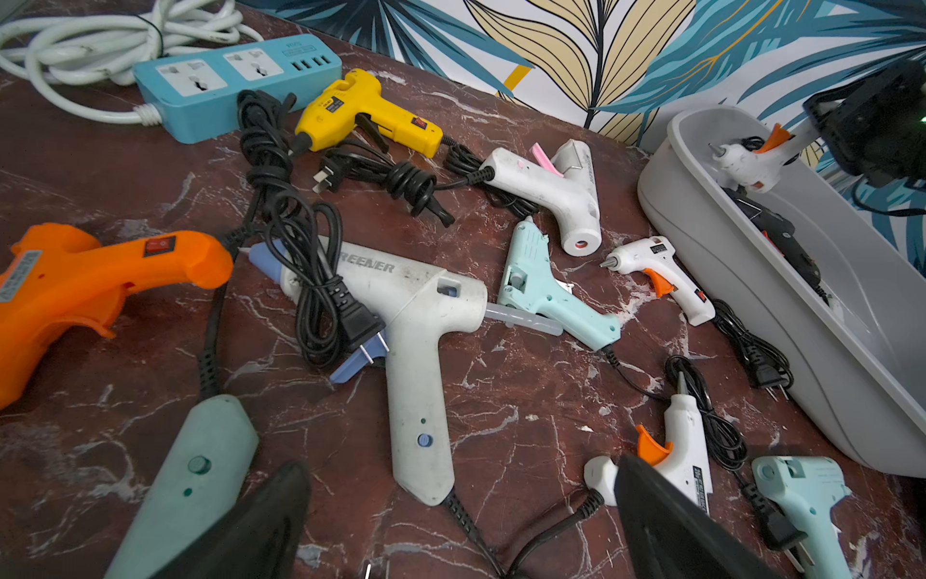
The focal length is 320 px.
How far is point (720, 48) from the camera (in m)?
0.456
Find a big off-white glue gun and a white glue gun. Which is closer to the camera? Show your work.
Big off-white glue gun: pixel (426, 302), depth ~ 22.4 cm
White glue gun: pixel (644, 256), depth ~ 36.5 cm
Comparison: 22.4 < 36.5
Answer: big off-white glue gun
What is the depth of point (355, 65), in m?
0.375
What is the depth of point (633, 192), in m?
0.465
